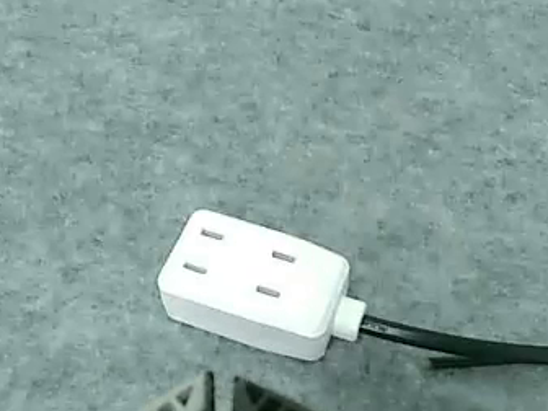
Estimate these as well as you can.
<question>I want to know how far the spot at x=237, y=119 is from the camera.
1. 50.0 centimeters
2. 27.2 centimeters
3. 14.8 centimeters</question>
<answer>2</answer>
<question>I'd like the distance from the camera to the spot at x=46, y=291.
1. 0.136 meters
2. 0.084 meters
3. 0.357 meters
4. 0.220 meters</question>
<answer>4</answer>
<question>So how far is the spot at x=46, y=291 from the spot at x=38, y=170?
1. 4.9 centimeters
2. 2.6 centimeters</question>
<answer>1</answer>
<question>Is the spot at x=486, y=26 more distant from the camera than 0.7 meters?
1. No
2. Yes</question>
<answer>1</answer>
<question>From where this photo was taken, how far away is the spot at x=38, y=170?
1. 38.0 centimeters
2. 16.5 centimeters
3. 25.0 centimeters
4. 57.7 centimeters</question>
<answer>3</answer>
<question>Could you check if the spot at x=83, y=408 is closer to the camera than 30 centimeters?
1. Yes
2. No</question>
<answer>1</answer>
